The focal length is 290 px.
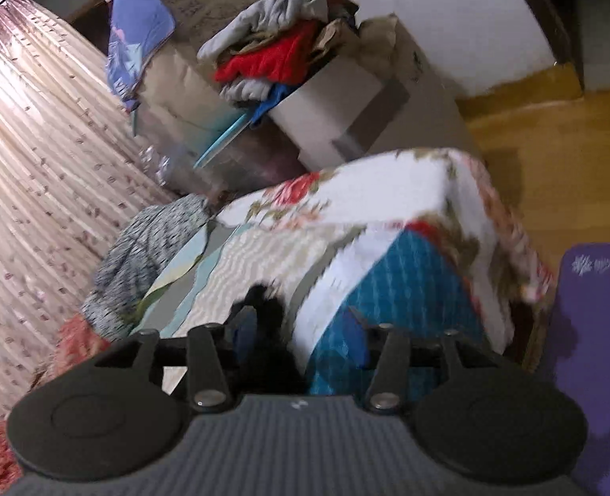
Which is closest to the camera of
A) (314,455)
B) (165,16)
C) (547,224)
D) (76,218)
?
(314,455)

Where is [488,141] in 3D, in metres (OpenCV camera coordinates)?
(0.779, -0.441, 1.021)

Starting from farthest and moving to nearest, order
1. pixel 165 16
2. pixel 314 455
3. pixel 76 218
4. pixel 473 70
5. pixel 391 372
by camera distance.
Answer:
pixel 76 218 → pixel 473 70 → pixel 165 16 → pixel 391 372 → pixel 314 455

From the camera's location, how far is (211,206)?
2.679ft

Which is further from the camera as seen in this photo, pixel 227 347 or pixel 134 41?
pixel 134 41

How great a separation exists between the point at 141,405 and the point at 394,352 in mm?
65

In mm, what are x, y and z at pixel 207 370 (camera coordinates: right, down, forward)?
(-24, 30, 66)

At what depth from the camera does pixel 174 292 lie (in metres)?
0.55

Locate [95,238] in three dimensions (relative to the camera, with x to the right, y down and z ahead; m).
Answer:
(-1.071, -0.041, 1.252)

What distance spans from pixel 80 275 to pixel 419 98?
1622 millimetres

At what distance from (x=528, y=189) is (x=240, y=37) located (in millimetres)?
933

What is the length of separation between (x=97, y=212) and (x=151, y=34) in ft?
3.61

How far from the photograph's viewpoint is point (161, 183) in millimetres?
1420

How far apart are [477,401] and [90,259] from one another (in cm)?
164.1

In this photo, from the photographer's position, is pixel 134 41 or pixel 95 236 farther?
pixel 95 236

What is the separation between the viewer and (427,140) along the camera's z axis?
0.62 m

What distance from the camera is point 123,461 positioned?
3.3 cm

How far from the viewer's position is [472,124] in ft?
3.81

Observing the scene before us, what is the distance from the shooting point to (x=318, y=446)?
0.04 meters

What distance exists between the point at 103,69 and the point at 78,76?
15.3 centimetres

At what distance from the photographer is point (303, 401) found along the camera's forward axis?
5.6 cm

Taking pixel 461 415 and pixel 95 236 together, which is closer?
pixel 461 415

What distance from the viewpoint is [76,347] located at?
2.215 feet
